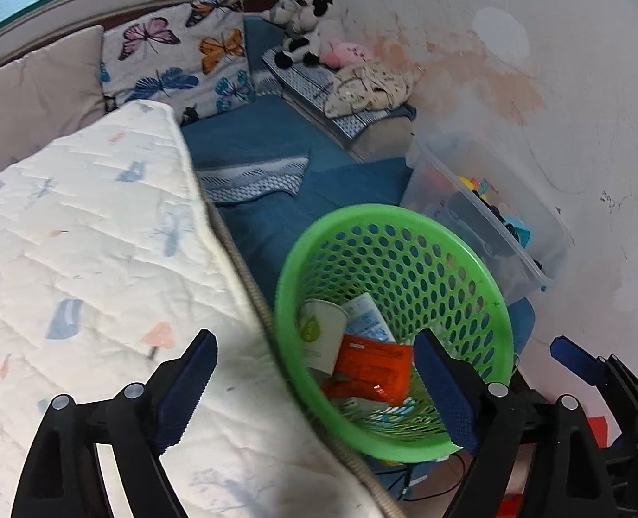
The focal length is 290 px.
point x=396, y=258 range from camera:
37 centimetres
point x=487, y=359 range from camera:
28 centimetres
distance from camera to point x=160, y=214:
25 centimetres
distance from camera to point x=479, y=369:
28 centimetres
